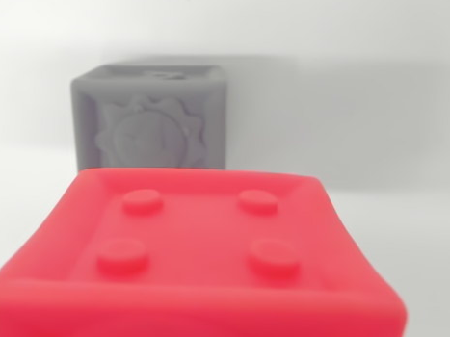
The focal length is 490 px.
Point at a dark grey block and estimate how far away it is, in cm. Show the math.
Position in the image: (141, 116)
Endpoints: (74, 117), (225, 115)
Size in the image = √((225 - 74)² + (117 - 115)²) = 151 px
Actual size ≈ 5.4 cm
Depth = focal length × actual size / size in the image = 490 × 5.4 / 151 = 17.5 cm
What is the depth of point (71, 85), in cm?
17.2
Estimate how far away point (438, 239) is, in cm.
24.2
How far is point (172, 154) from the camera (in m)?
0.179
